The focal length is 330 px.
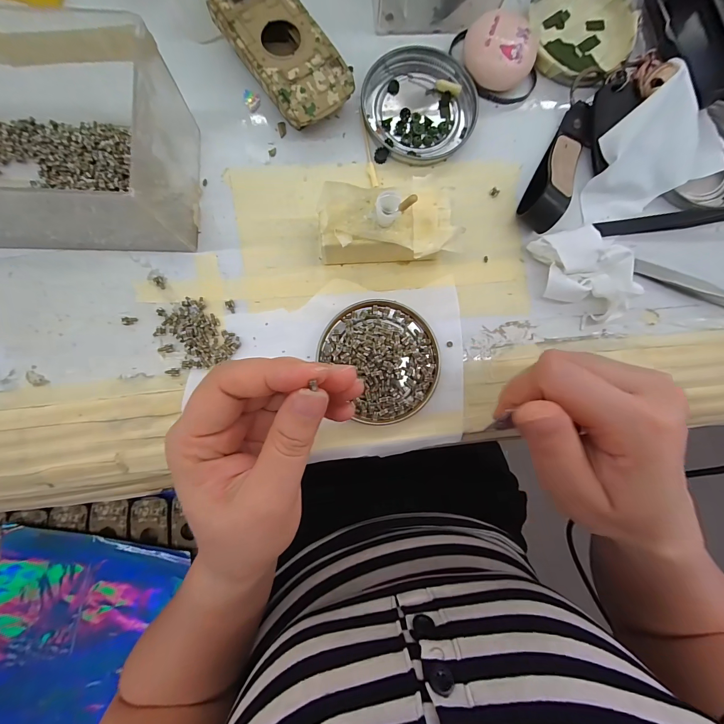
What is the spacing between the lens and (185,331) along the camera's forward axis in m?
0.213

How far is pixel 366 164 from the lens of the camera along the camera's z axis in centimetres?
22.9

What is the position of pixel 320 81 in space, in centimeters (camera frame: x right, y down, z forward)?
(-2.6, -17.8, 20.9)

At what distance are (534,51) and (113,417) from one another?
1.198ft

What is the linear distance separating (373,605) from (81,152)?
0.344 meters

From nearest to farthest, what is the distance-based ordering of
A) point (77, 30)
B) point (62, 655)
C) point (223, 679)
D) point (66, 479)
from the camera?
point (77, 30) < point (66, 479) < point (223, 679) < point (62, 655)

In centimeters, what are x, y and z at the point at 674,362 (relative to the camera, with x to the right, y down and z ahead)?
(21.6, 0.0, 22.8)

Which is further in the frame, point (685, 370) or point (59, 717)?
point (59, 717)

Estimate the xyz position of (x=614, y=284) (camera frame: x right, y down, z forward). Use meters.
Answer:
(0.168, -0.052, 0.219)

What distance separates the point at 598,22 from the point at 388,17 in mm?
158

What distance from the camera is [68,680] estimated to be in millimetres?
454

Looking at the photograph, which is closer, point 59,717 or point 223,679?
point 223,679

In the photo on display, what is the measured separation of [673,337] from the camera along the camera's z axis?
234mm

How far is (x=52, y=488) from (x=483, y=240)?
324mm

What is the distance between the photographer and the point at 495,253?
0.232 metres

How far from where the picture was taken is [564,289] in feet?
0.722

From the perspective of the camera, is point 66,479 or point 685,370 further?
point 685,370

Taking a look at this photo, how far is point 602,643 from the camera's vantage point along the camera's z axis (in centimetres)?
17.8

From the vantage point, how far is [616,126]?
221mm

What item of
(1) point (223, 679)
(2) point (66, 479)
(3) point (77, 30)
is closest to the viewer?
(3) point (77, 30)

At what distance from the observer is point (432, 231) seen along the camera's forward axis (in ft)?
0.641

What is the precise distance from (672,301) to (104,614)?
0.736 m

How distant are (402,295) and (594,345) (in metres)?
0.138
